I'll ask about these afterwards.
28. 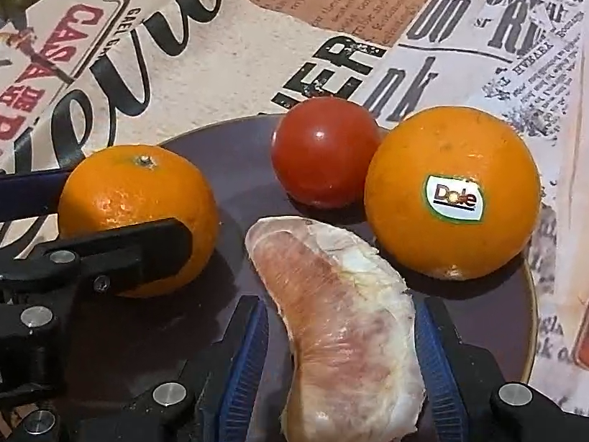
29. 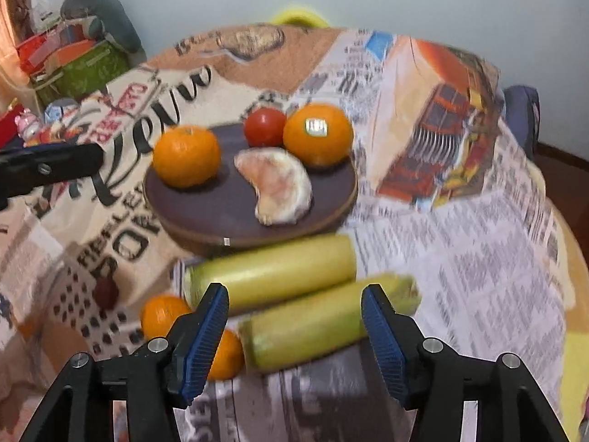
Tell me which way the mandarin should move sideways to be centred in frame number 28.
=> Left.
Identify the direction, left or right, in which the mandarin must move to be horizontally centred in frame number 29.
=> Right.
